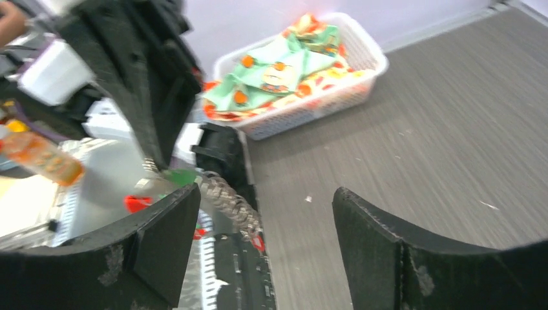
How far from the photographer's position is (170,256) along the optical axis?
0.354ft

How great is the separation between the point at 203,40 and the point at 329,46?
0.306 m

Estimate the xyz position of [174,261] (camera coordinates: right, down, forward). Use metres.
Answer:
(-0.039, 0.042, 0.112)

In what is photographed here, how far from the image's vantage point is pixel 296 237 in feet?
1.649

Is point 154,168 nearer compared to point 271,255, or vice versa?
point 154,168

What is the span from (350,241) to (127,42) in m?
0.191

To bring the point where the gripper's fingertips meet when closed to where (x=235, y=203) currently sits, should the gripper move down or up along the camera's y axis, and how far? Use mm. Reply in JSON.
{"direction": "down", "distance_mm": 23}

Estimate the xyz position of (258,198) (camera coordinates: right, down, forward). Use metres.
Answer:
(-0.025, 0.081, 0.568)

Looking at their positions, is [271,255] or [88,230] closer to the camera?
[271,255]

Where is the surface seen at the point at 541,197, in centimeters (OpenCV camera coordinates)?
(42.0, 6.0, 42.9)

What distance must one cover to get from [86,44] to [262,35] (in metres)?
0.559

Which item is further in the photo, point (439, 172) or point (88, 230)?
point (88, 230)

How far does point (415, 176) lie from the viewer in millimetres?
502

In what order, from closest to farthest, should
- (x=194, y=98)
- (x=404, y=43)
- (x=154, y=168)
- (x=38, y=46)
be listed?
(x=154, y=168)
(x=194, y=98)
(x=38, y=46)
(x=404, y=43)

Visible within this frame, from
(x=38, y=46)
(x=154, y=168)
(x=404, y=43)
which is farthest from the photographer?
(x=404, y=43)

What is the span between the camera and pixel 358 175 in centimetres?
53.6

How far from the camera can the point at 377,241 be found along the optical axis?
3.49 inches

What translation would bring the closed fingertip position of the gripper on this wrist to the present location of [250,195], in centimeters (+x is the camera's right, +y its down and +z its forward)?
(-3.9, 5.8, 42.7)

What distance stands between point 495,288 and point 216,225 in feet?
1.779

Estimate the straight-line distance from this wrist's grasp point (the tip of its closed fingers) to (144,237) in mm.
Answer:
73

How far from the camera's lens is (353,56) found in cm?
65.3

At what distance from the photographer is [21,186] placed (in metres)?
0.808

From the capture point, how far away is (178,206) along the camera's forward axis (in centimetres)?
11.7

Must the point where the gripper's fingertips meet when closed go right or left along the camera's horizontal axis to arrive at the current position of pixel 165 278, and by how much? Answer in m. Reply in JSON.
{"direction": "left", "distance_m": 0.036}

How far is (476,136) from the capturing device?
0.511 m

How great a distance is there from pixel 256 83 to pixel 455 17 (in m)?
0.589

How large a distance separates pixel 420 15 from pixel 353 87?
0.374m
